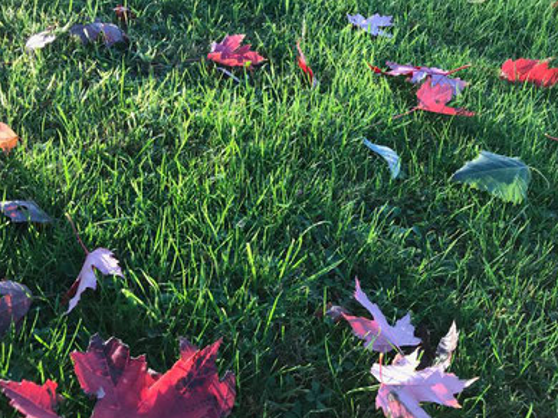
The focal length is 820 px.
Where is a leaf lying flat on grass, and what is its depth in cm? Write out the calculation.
Location: (135, 404)
Edge pixels: (12, 404), (233, 404)
Span in the image = 233 - 12 = 221 px
True span ~ 12.7 cm
Depth = focal length * true span / span in the image = 820 * 12.7 / 221 = 47.1 cm
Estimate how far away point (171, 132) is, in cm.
71.2
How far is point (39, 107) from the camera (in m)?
0.72
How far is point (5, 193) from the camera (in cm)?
61.3
